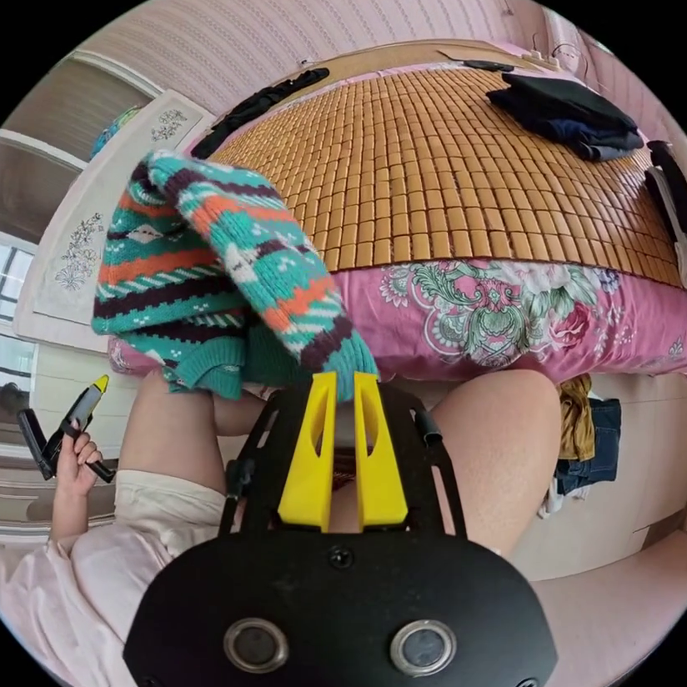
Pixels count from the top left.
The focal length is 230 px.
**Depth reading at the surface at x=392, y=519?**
52 millimetres

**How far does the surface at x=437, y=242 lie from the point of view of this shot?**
286 millimetres

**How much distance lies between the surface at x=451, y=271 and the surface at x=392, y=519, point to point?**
292 millimetres

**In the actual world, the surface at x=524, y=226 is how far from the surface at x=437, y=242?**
132 millimetres

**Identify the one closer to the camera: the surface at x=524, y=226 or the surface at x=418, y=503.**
the surface at x=418, y=503

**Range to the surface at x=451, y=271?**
275 millimetres

